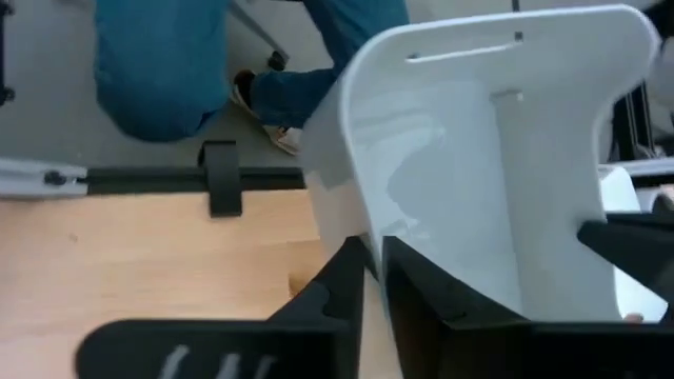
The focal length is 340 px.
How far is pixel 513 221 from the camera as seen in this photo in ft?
0.64

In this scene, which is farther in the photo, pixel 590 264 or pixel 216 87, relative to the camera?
pixel 216 87

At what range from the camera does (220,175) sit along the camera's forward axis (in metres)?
0.26

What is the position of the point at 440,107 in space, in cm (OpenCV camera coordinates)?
(5.1, -4.2, 17.2)

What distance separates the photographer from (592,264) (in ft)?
0.57

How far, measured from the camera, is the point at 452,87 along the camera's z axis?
171 mm

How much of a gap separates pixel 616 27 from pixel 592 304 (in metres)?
0.13

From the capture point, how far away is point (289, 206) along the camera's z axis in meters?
0.29

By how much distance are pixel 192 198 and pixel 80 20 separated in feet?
3.16

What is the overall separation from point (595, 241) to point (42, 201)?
0.32 meters

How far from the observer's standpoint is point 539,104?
0.17m

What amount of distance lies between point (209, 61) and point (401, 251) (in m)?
0.41

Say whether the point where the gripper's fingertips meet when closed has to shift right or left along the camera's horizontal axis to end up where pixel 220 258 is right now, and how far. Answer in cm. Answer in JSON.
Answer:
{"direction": "left", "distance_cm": 10.1}

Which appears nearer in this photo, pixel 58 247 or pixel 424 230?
pixel 424 230

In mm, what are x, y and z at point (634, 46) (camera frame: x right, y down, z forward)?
(113, -55, 130)

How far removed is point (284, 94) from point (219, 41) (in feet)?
1.35

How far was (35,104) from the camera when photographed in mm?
826

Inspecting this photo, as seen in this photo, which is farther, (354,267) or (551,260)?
(551,260)

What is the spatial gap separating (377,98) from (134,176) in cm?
18.2

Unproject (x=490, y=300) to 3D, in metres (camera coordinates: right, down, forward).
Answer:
(0.029, 0.021, 0.065)

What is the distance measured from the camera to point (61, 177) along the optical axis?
0.21 meters

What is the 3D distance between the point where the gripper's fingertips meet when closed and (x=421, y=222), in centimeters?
7.4

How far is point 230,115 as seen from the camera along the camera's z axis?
100.6 centimetres

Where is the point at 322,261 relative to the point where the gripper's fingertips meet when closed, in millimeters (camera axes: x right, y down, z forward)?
(-25, 43, 191)

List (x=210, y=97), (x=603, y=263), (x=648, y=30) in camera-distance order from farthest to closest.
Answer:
(x=210, y=97)
(x=603, y=263)
(x=648, y=30)

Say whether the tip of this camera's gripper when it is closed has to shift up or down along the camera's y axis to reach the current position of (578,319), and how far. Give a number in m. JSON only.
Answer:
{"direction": "down", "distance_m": 0.051}

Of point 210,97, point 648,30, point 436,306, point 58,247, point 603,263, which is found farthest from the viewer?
point 210,97
